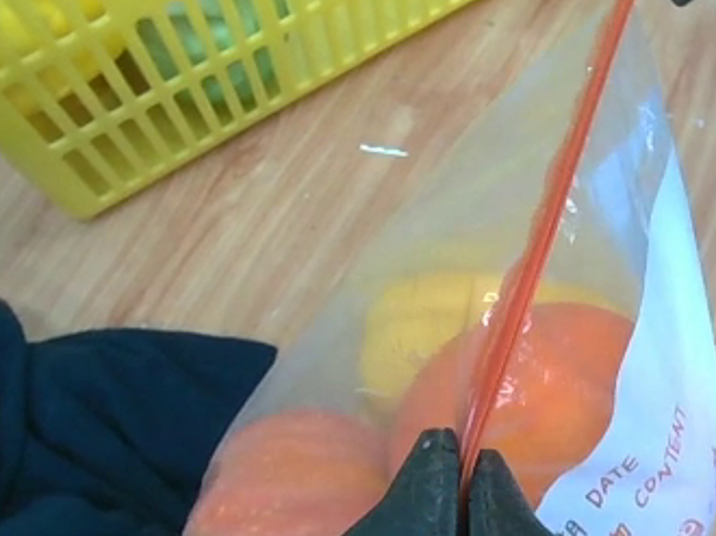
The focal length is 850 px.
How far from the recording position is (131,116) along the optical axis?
410mm

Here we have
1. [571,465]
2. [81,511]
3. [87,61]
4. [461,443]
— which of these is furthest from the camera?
[87,61]

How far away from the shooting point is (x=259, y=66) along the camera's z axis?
1.434 feet

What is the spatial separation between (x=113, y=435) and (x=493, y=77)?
0.904 feet

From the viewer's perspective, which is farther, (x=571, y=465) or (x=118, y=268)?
(x=118, y=268)

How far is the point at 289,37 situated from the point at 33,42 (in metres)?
0.124

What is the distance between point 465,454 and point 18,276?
372 mm

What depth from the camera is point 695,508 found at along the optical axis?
166mm

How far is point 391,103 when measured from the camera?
1.569 ft

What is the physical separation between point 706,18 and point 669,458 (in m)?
0.392

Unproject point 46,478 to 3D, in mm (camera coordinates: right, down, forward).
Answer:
(-119, 82, 336)

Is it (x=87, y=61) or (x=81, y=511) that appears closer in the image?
(x=81, y=511)

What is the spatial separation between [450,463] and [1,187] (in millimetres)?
418

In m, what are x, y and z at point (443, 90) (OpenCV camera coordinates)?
(0.048, -0.098, 0.478)

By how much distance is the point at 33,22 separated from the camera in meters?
0.347

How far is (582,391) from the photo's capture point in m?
0.164

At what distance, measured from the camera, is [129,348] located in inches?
15.27

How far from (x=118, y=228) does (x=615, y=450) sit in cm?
35.0

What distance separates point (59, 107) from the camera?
0.386 meters

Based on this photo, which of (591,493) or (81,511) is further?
(81,511)

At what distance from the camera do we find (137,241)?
453mm

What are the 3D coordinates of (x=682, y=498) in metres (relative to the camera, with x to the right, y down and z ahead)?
(0.066, 0.047, 0.164)

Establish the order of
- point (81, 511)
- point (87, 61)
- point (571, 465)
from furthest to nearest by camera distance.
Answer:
1. point (87, 61)
2. point (81, 511)
3. point (571, 465)
